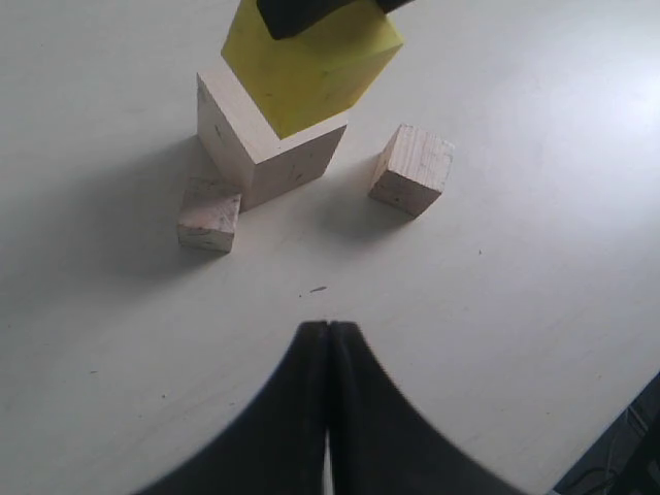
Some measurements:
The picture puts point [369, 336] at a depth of 39.0 centimetres.
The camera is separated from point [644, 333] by 44.8 centimetres.
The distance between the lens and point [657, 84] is 58.3 centimetres.
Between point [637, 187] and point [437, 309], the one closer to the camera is point [437, 309].
